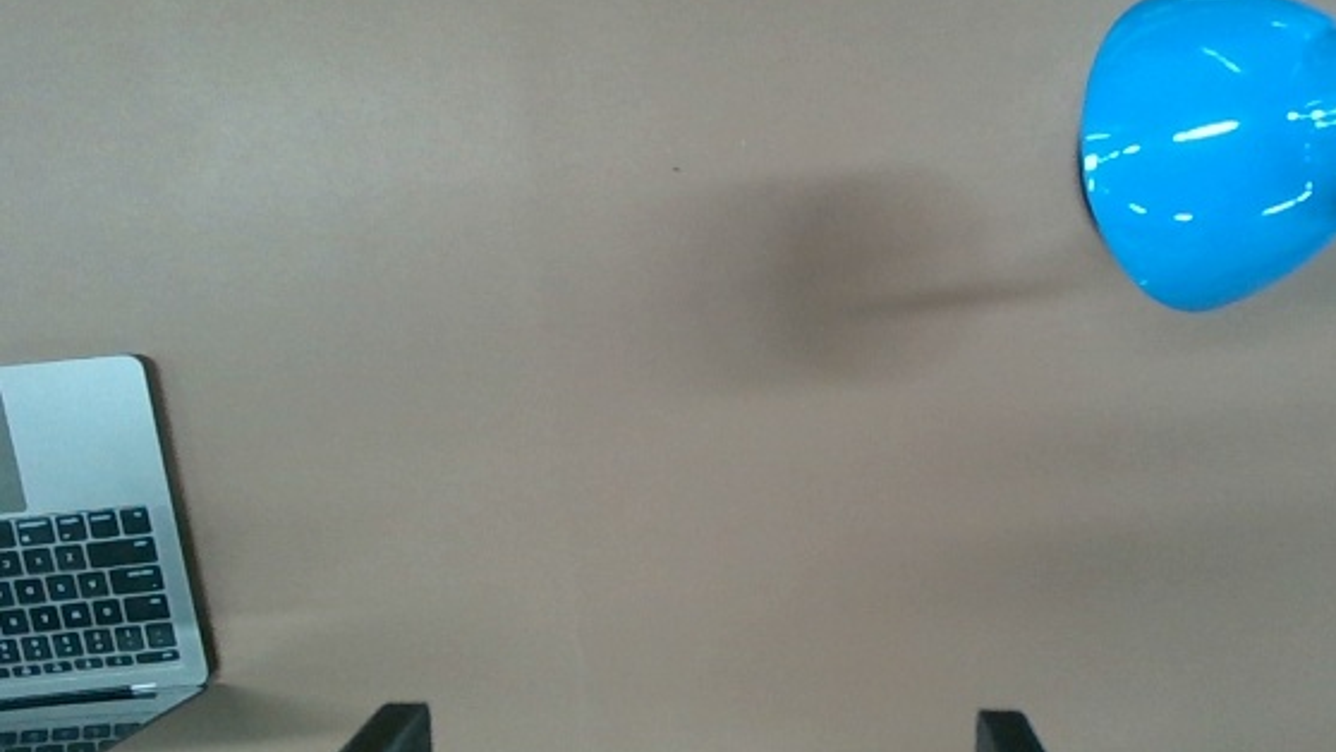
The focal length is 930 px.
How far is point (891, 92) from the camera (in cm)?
54.6
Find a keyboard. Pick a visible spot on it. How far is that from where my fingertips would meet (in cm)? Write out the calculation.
Where the fingertips would meet: at (711, 729), depth ≈ 16.4 cm
Keyboard: at (82, 580), depth ≈ 56.5 cm
Ahead = object depth − fingertip depth = 56.5 − 16.4 = 40.1 cm
Right of the fingertips ≈ -41.4 cm
Down from the fingertips ≈ 5.7 cm
Distance = √(ahead² + right² + down²) = √(40.1² + (-41.4)² + 5.7²) = 57.9 cm
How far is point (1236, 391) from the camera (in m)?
0.582
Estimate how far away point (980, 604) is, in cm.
59.8
